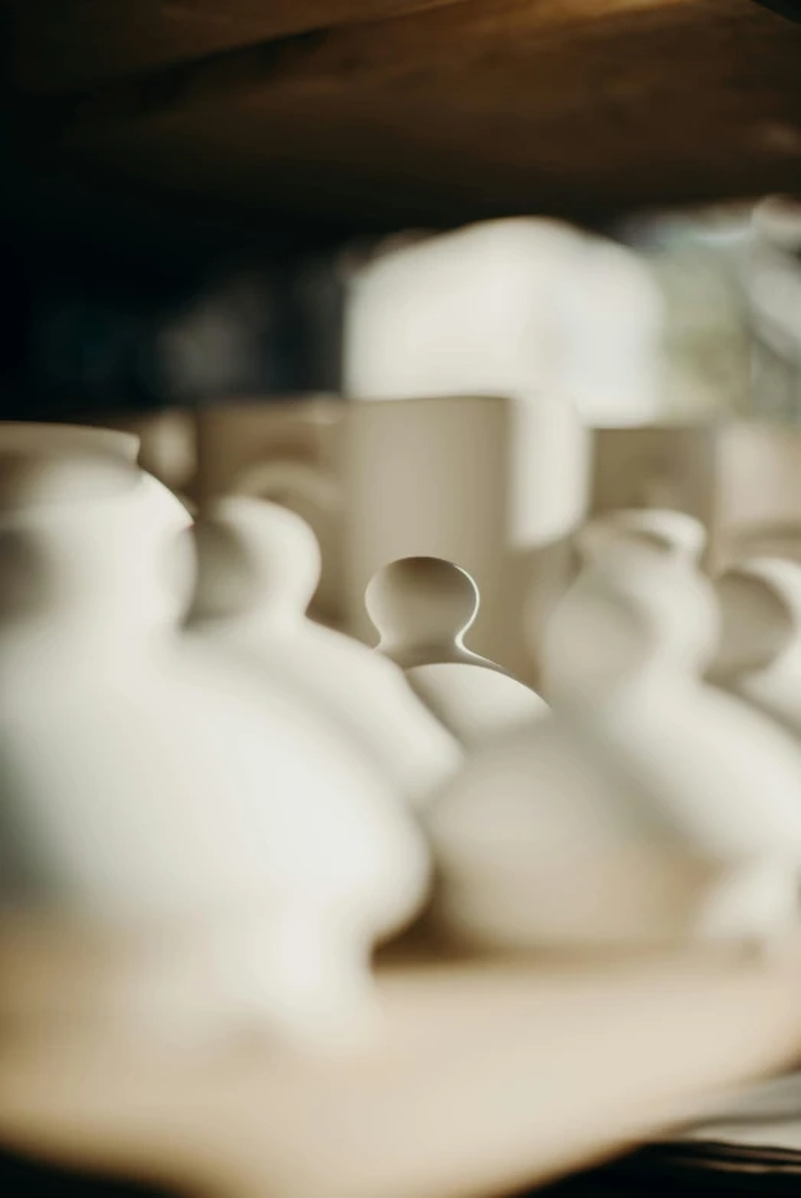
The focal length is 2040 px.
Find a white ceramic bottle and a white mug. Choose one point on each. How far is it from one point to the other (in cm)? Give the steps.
White ceramic bottle: at (310, 652), depth ≈ 58.9 cm
White mug: at (452, 502), depth ≈ 70.4 cm
Offset across the image ≈ 6.6 cm
Depth offset = 70.4 - 58.9 = 11.5 cm
Distance = √(offset across the image² + depth offset²) = √(6.6² + 11.5²) = 13.3 cm
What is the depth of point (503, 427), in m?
0.697
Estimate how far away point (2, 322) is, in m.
0.840
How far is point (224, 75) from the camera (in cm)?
63.3
